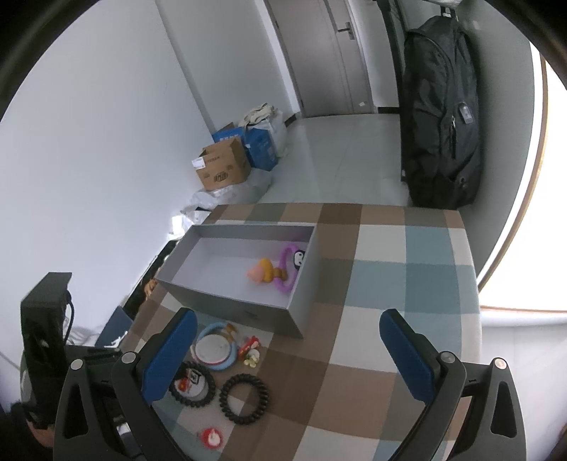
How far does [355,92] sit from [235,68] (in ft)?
4.214

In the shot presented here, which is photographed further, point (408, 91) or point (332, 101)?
point (332, 101)

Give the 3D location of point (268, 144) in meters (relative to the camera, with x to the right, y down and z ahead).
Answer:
(-0.143, -0.692, 1.363)

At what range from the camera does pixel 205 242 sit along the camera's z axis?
30.8 centimetres

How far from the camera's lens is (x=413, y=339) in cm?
7.3

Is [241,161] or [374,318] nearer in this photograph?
[374,318]

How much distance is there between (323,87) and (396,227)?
2.397 meters

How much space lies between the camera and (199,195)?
1.170m

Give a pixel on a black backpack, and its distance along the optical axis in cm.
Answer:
(443, 117), 26.0 cm

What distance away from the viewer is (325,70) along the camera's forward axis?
1748 millimetres

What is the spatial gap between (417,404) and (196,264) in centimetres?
31.9

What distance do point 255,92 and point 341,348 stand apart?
2050 millimetres

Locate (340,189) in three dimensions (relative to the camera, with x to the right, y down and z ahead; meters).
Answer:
(0.271, -0.301, 1.103)

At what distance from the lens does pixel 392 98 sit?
5.640 feet

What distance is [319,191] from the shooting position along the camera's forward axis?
1.134 meters

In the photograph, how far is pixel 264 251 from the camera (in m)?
0.277

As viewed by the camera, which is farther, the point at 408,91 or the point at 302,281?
the point at 408,91

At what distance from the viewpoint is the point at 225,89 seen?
1265 mm
